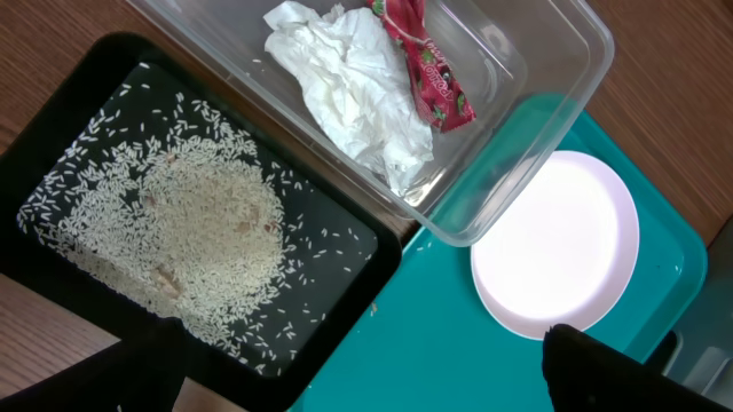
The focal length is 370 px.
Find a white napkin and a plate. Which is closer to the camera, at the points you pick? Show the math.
White napkin: pixel (335, 49), depth ≈ 28.5 cm
Plate: pixel (553, 256), depth ≈ 37.8 cm
Comparison: 28.5 < 37.8
Closer to the camera: white napkin
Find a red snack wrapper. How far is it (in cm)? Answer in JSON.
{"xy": [447, 112], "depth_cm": 28.8}
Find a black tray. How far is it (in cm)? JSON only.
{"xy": [268, 393], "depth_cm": 33.0}
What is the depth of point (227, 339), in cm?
32.5
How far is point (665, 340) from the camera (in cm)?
40.7
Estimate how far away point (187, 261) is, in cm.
30.9
